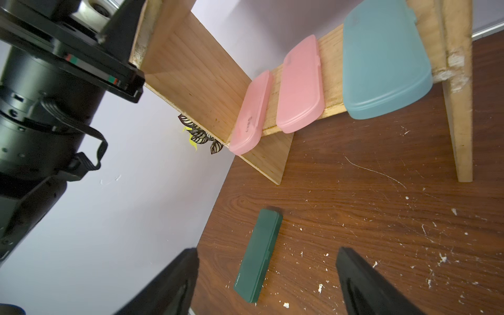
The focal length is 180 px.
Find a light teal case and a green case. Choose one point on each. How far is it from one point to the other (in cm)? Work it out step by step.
Light teal case: pixel (387, 72), depth ≈ 17.2 cm
Green case: pixel (254, 265), depth ≈ 43.1 cm
Gap in the image plane ≈ 35.1 cm
Depth gap = 43.1 - 17.2 = 25.9 cm
Distance = √(gap in the image plane² + depth gap²) = √(35.1² + 25.9²) = 43.6 cm
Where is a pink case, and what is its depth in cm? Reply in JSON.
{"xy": [247, 132], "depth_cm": 32.7}
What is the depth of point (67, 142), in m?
0.17
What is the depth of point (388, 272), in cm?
27.8
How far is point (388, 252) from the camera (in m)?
0.29
